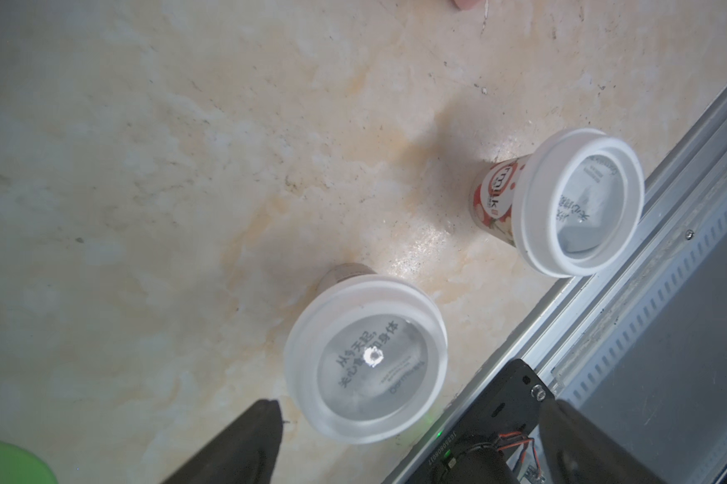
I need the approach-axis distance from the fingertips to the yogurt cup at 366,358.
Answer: around 25 mm
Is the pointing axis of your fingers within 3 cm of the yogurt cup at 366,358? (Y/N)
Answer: Y
